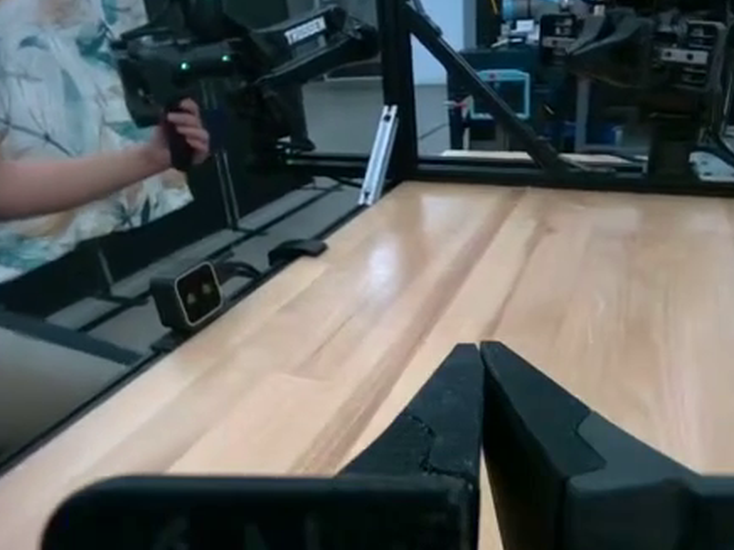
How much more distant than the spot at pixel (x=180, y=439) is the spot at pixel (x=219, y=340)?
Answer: 10.3 centimeters
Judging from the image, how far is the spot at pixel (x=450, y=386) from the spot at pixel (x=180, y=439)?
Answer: 30.1 centimeters
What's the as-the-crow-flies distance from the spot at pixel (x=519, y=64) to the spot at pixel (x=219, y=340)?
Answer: 247.3 centimeters
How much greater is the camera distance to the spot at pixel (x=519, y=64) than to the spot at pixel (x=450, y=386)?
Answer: 243.5 centimeters
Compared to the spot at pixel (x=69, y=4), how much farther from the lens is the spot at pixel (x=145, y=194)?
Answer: 47.2 centimeters
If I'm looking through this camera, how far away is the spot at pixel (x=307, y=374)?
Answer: 39.1 centimeters
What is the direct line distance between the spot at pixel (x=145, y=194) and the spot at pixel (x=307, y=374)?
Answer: 252.7 centimeters
